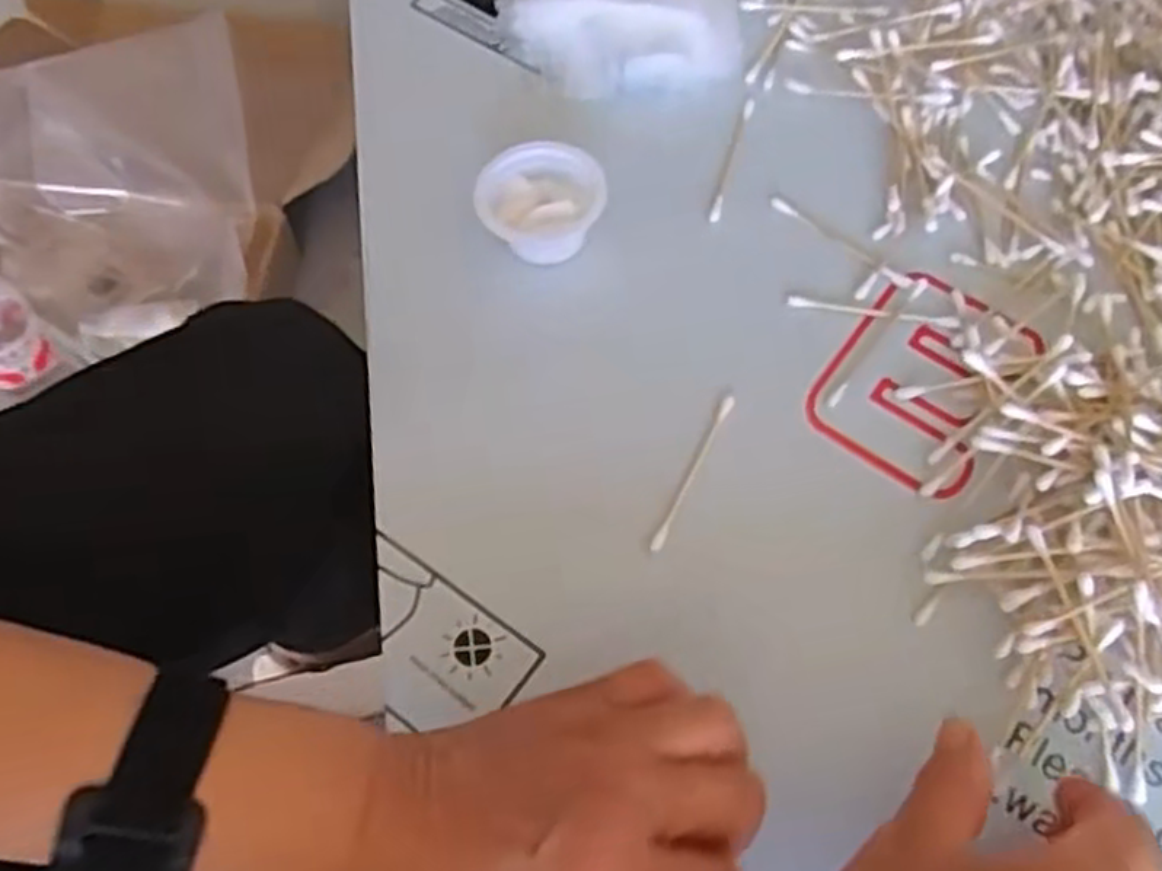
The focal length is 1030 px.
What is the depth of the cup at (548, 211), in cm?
45.7
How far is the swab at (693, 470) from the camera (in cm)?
41.0
